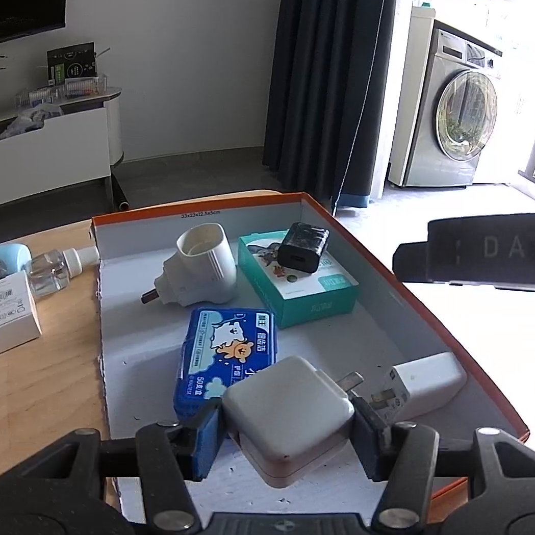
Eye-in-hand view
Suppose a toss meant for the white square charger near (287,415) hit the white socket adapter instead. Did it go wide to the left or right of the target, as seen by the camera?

left

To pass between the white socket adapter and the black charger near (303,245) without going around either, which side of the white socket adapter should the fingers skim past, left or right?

right

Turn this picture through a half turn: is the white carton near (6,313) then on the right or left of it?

right

